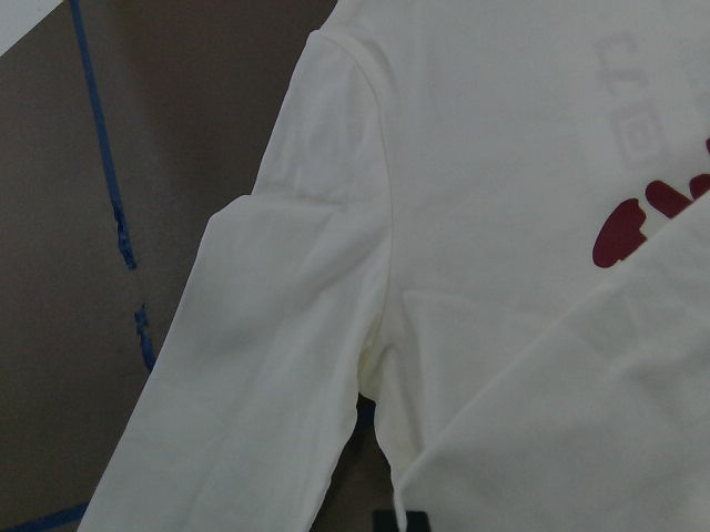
**Question:** Depth to the spot at (176,360), please.
**Answer:** 33.2 centimetres

**Question:** Is it the spot at (343,195) or the spot at (619,258) that's closer to the camera?
**Answer:** the spot at (619,258)

**Question:** How far away from the viewer does the spot at (607,82) sit?
**Answer:** 24.0 centimetres

**Question:** What is the depth value of the spot at (556,290)?
**Answer:** 23.7 centimetres

**Question:** Estimate the camera's range to the spot at (618,122).
**Answer:** 23.6 centimetres

